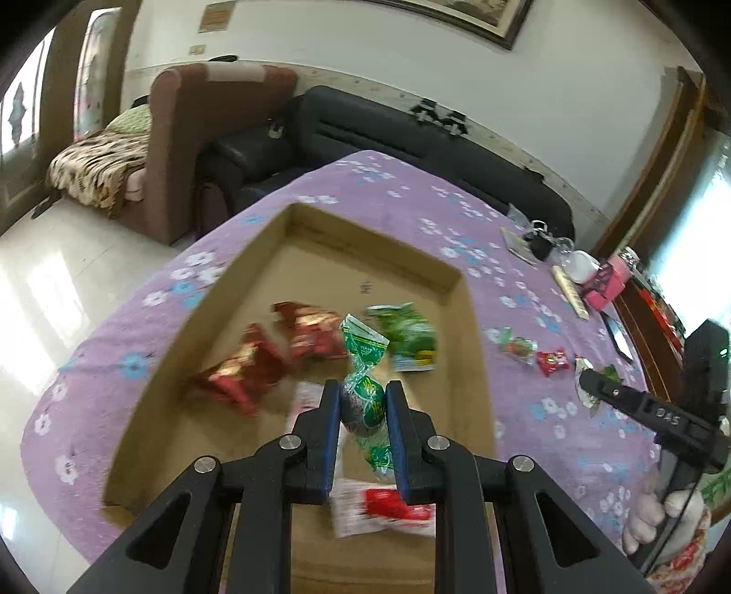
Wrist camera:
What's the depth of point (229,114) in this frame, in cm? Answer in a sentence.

The estimated depth of point (229,114) from the camera is 97.3 cm.

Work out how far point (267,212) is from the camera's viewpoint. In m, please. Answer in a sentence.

Relative to the camera, point (267,212) sits at a depth of 0.305 m.

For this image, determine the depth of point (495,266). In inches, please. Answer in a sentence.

Point (495,266) is at a depth of 16.8 in.

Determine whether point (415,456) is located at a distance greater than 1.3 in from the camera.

Yes.

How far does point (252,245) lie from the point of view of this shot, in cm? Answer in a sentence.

Point (252,245) appears at a camera distance of 21.0 cm.

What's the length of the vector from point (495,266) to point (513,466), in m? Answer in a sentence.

Taking depth into account, point (495,266) and point (513,466) are 0.426 m apart.

